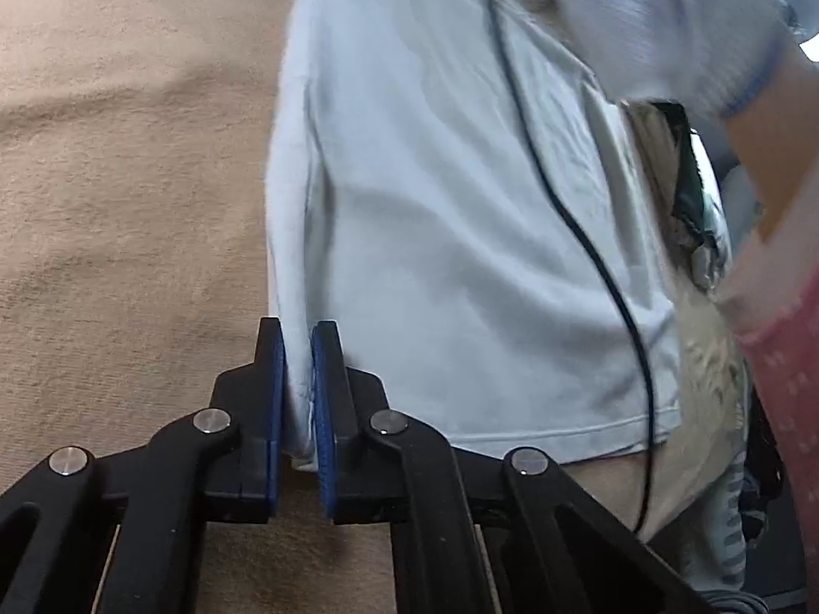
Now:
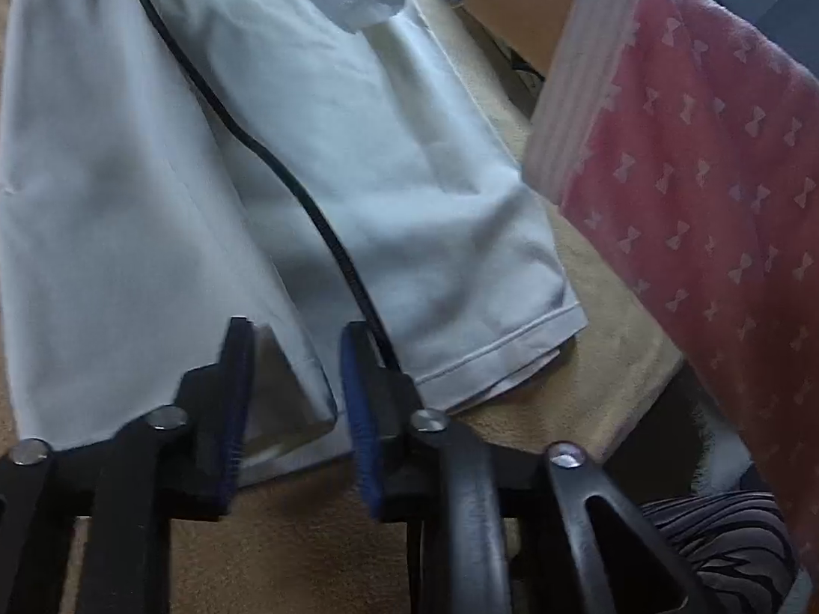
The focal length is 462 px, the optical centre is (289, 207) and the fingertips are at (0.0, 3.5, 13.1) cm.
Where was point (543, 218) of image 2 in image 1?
[675, 340]
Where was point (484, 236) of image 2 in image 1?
[647, 343]
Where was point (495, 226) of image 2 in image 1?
[655, 338]
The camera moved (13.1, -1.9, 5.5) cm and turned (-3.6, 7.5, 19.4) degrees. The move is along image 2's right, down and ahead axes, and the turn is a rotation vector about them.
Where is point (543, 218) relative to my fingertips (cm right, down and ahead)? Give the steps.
In image 1: (675, 340)
Lens distortion: too large to triangulate
Depth by eye ≈ 23.3 cm
Right of the camera ≈ 14.4 cm
Down from the camera ≈ 0.6 cm
Offset = (right, down, depth) - fingertips = (14.4, 0.6, 23.3) - (0.0, 3.5, 13.1) = (14.4, -2.9, 10.2) cm
Between the fingers? no
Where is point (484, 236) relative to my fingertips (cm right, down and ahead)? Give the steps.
In image 1: (647, 343)
Lens distortion: too large to triangulate
Depth by eye ≈ 20.7 cm
Right of the camera ≈ 9.4 cm
Down from the camera ≈ 1.4 cm
Offset = (right, down, depth) - fingertips = (9.4, 1.4, 20.7) - (0.0, 3.5, 13.1) = (9.4, -2.1, 7.6) cm
Between the fingers? no
